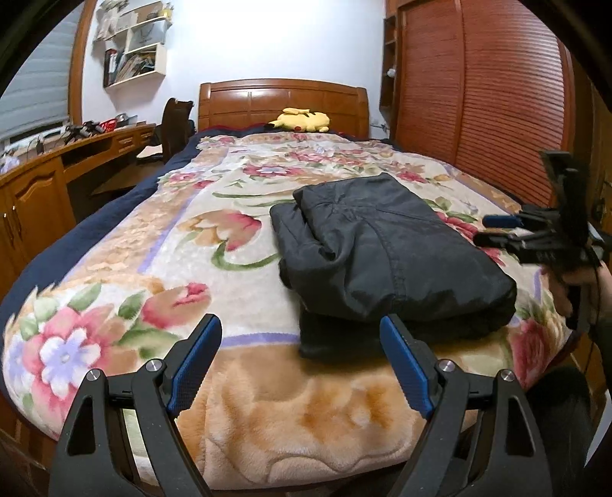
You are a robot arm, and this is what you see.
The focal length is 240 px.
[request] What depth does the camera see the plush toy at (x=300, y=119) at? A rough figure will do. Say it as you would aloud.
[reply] one hundred forty-nine centimetres
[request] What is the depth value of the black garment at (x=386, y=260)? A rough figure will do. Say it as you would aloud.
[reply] sixteen centimetres
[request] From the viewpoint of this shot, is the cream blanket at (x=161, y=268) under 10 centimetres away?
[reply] no
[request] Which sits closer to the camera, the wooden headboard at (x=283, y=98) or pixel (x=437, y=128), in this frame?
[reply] pixel (x=437, y=128)
